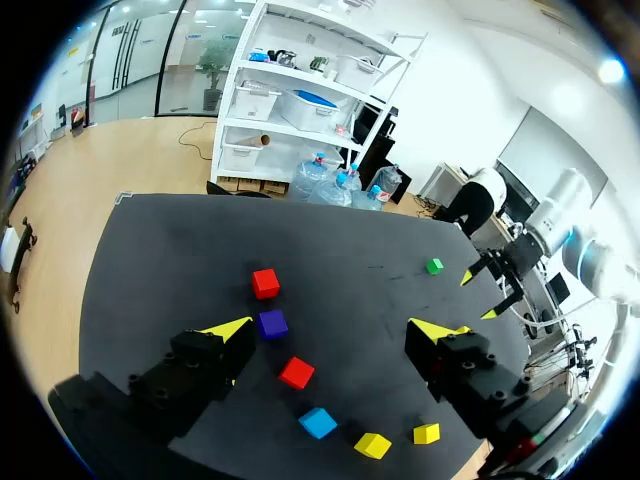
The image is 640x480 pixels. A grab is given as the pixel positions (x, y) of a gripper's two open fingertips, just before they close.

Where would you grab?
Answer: [[243, 292], [282, 282]]

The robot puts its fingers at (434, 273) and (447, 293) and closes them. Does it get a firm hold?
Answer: No

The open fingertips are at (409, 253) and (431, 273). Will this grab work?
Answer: No

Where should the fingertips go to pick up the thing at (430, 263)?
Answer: [[422, 258], [442, 277]]

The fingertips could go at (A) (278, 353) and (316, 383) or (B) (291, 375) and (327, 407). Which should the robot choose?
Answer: A

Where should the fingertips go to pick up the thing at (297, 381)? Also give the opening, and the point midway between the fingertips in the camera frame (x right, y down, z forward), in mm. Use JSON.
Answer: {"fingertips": [[275, 363], [311, 384]], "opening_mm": 53, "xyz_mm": [-45, 162, 224]}

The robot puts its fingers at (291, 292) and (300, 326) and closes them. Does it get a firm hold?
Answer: No

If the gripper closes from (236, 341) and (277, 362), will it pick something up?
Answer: No

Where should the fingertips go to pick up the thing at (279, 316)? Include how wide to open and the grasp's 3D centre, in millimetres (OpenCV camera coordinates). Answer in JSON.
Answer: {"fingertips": [[251, 331], [288, 323]], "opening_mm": 53, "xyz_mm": [-77, 110, 255]}

